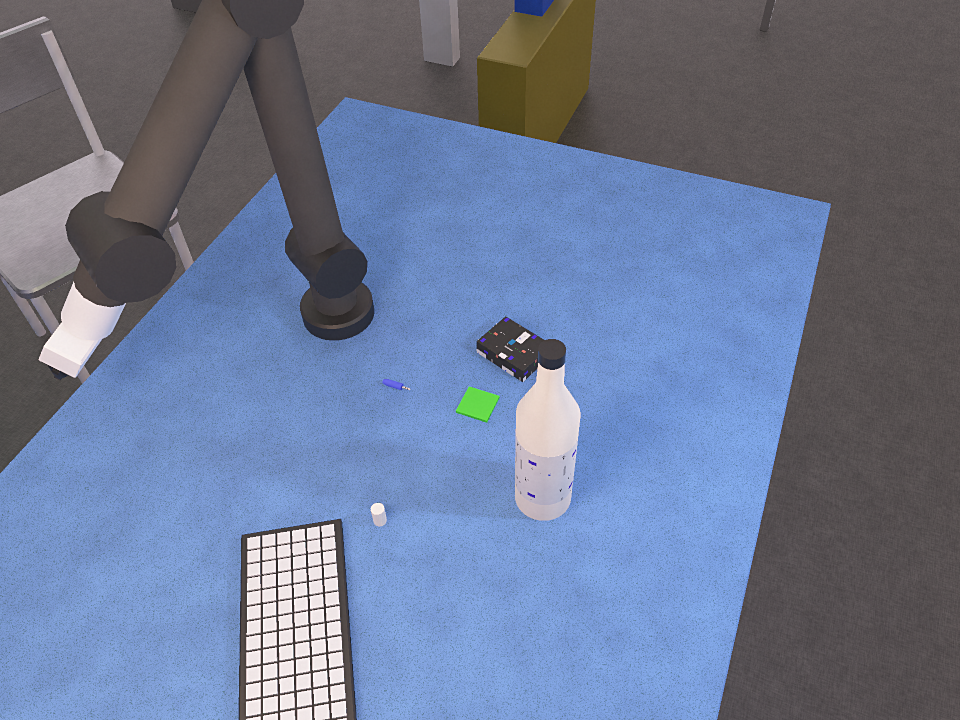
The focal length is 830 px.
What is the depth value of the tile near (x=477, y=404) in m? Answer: 1.22 m
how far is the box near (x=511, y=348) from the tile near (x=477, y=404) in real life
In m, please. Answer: 0.10 m
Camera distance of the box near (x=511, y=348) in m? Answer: 1.26 m
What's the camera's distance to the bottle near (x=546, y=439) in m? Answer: 0.96 m
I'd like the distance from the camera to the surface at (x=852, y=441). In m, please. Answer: 2.21 m
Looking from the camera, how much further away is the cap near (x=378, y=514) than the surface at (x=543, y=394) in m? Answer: 0.14 m
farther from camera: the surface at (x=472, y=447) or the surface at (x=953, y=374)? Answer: the surface at (x=953, y=374)
